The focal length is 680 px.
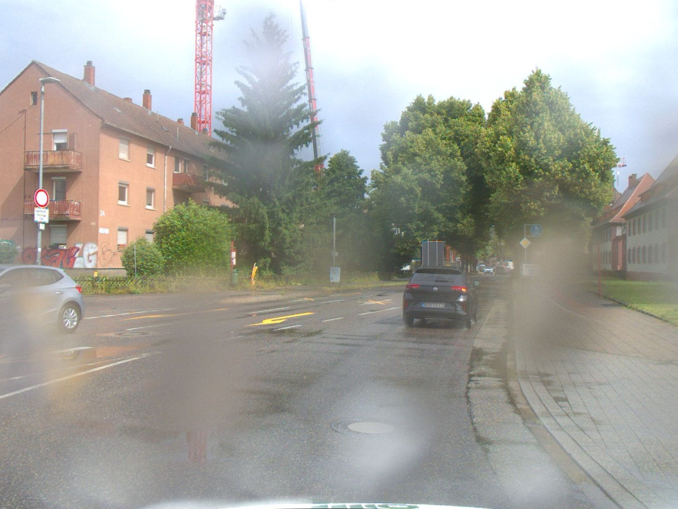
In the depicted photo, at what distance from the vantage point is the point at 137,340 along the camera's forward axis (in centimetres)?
1368

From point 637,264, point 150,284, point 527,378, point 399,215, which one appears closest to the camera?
point 527,378

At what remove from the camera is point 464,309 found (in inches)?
649

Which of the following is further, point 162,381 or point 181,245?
point 181,245

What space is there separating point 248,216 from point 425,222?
1733cm

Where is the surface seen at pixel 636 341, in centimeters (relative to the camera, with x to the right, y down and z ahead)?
(634, 176, 1468)

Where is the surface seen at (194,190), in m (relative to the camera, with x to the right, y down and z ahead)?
(-10.70, -4.52, 50.49)

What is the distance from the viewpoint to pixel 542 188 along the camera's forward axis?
34295 mm

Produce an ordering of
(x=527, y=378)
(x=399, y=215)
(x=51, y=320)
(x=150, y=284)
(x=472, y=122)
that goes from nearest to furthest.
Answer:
1. (x=527, y=378)
2. (x=51, y=320)
3. (x=150, y=284)
4. (x=399, y=215)
5. (x=472, y=122)

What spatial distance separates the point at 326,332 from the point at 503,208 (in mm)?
22732

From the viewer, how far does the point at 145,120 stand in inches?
2025

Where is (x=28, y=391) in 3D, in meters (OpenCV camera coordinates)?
(-3.63, 1.53, 7.96)

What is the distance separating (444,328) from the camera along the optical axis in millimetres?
16986

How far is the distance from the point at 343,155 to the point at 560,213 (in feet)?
133

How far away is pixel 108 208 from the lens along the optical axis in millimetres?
41782

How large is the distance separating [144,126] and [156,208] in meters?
6.05

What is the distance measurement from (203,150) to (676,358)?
4968cm

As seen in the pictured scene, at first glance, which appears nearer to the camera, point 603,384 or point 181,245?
point 603,384

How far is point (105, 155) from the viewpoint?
135ft

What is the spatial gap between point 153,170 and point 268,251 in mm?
9526

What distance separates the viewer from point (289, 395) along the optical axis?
8072 millimetres

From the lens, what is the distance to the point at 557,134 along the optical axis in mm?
33619

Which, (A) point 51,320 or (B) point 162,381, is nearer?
(B) point 162,381
